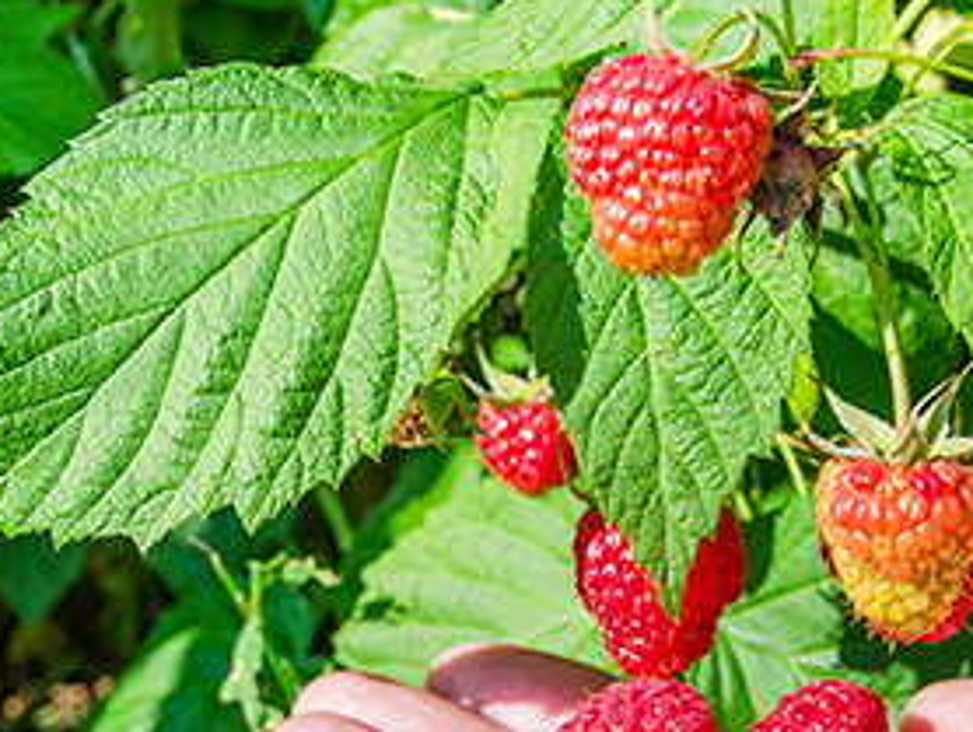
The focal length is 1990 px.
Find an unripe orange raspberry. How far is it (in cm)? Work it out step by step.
Position in the image: (666, 159)
Endpoints: (652, 274), (673, 54)
Span in pixels = √((673 − 652)² + (274 − 54)²) = 221 px
Real span ≈ 1.9 cm
Distance = focal length × real span ÷ span in pixels = 1990 × 1.9 ÷ 221 = 17.1 cm
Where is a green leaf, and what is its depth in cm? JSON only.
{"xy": [211, 299], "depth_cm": 18.4}
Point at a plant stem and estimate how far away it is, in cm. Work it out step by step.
Position in the image: (880, 295)
Endpoints: (848, 162), (904, 439)
Span in pixels = √((904 − 848)² + (439 − 162)²) = 283 px
Real span ≈ 2.7 cm
Distance = focal length × real span ÷ span in pixels = 1990 × 2.7 ÷ 283 = 19.0 cm
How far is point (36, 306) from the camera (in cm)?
18.1
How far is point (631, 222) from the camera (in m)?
0.169
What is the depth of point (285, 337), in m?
0.184
